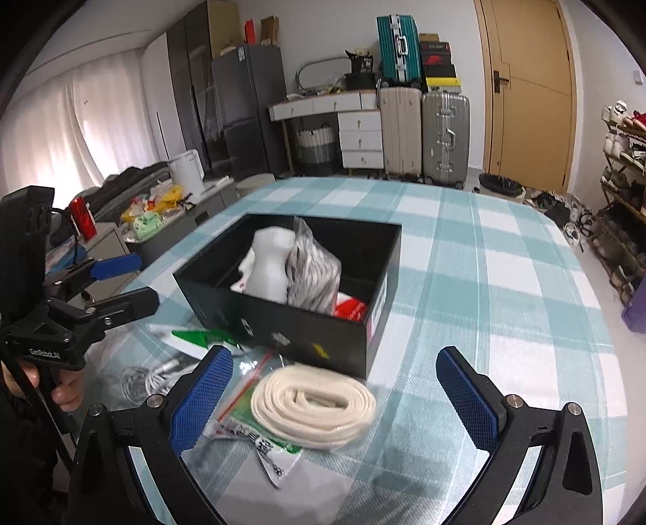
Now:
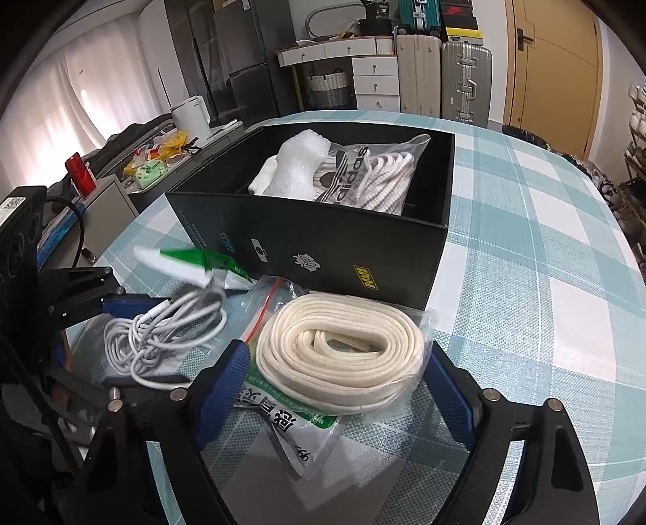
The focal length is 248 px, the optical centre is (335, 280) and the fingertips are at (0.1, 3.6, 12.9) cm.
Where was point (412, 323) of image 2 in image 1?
[364, 388]
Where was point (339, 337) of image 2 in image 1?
[314, 396]
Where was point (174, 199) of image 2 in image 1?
[179, 280]
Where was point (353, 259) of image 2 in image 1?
[312, 340]
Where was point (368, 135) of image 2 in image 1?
[325, 229]
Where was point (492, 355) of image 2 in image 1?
[424, 403]
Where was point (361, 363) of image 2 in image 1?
[330, 414]
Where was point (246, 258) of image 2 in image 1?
[237, 329]
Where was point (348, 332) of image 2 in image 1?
[320, 394]
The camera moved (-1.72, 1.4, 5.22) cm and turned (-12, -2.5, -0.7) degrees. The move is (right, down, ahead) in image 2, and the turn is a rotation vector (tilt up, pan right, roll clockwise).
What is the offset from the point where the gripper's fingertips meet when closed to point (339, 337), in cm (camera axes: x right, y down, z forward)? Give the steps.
Same point in image 1: (314, 396)
Lens distortion: too large to triangulate
Depth by eye ≈ 11.5 cm
Right of the camera = (x - centre x) × depth / focal length = (339 - 335) × 11.5 / 248 = 0.2 cm
Down from the camera = (y - centre y) × depth / focal length = (337 - 280) × 11.5 / 248 = 2.6 cm
Offset = (right, down, depth) - fingertips = (0.2, 2.6, 11.5) - (0.1, 3.6, 12.9) = (0.1, -1.0, -1.4) cm
Would the fingertips close on that exact spot? maybe
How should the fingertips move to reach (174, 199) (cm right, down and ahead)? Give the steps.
Same point in image 1: (179, 280)
Lens distortion: too large to triangulate
Depth by eye ≈ 13.5 cm
Right of the camera ≈ -10.8 cm
Down from the camera ≈ -5.4 cm
Offset = (right, down, depth) - fingertips = (-10.8, -5.4, 13.5) - (0.1, 3.6, 12.9) = (-10.9, -9.0, 0.6) cm
Would the fingertips close on that exact spot? no
